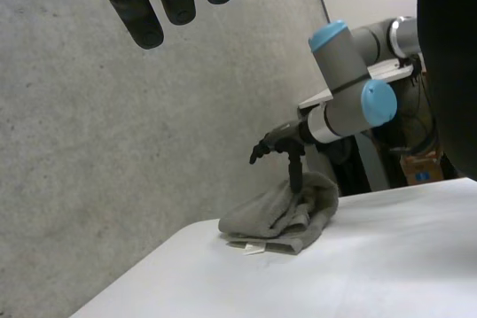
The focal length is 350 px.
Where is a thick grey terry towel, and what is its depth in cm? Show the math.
Location: (285, 219)
Edges: (242, 243), (337, 191)
Size in the image = √((337 - 242)² + (243 - 191)²) = 108 px
Actual size ≈ 21.0 cm
Depth = focal length × actual size / size in the image = 350 × 21.0 / 108 = 68.1 cm
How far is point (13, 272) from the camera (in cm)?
59.6
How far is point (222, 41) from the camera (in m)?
1.35
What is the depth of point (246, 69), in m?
1.46
